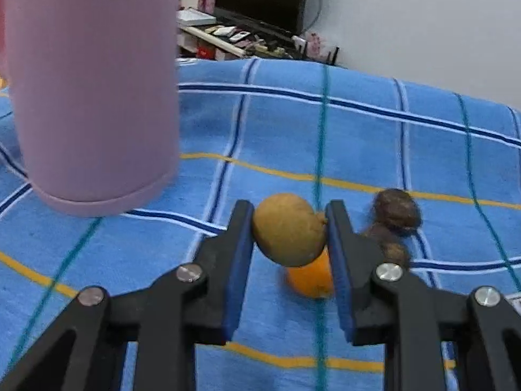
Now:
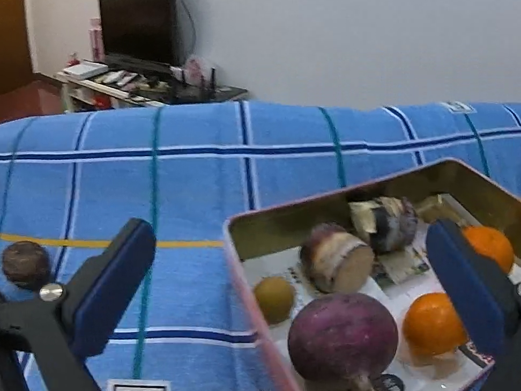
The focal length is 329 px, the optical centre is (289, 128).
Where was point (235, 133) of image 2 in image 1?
[512, 128]
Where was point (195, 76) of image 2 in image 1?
[315, 50]
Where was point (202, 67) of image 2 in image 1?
[322, 43]
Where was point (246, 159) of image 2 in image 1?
[520, 148]
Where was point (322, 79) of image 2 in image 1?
[439, 82]
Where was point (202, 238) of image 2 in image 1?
[503, 200]
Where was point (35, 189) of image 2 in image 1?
[362, 138]
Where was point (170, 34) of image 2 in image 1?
[296, 3]
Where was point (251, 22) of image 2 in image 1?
[381, 12]
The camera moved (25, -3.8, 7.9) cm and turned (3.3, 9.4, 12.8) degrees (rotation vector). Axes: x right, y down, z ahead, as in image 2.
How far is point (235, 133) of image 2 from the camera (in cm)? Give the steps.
Match in image 1: (512, 128)
Lens distortion: too large to triangulate
Depth by eye: about 28.2 cm
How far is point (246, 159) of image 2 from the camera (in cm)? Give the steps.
Match in image 1: (520, 148)
Lens distortion: too large to triangulate
Depth by eye: about 27.3 cm
